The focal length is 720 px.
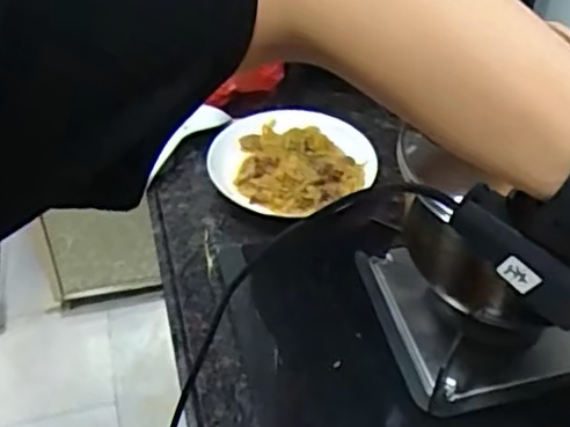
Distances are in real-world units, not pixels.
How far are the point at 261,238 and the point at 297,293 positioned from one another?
86 mm

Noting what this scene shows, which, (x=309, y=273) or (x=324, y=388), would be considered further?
(x=309, y=273)

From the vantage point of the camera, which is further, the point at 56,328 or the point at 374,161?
the point at 56,328

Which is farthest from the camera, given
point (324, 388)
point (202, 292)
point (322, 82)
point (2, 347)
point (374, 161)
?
point (2, 347)

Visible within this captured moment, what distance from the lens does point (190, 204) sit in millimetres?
834

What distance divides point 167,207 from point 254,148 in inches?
5.15

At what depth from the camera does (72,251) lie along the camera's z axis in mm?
1514

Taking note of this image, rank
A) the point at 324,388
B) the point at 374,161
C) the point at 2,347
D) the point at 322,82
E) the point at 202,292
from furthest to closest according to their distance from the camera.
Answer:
the point at 2,347
the point at 322,82
the point at 374,161
the point at 202,292
the point at 324,388

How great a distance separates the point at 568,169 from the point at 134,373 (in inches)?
54.44

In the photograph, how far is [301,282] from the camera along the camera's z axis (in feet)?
2.46

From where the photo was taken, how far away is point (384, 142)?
92.9 cm

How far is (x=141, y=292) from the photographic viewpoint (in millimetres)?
1639

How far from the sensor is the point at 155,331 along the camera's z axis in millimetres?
1551

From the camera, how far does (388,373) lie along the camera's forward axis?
660 millimetres

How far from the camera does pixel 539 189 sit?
0.26 meters

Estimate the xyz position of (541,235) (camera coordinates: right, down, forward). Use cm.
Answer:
(10.2, 0.9, 28.2)

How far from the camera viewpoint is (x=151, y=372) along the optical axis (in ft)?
4.97

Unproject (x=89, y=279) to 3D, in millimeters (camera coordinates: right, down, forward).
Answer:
(-422, 143, 1595)

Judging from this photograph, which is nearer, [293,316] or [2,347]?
[293,316]

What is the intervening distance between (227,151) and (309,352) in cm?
29.2

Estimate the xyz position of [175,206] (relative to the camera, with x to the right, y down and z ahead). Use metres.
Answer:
(-0.124, -0.008, 0.833)

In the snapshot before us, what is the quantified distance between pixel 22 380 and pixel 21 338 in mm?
96

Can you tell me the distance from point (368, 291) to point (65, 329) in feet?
3.43
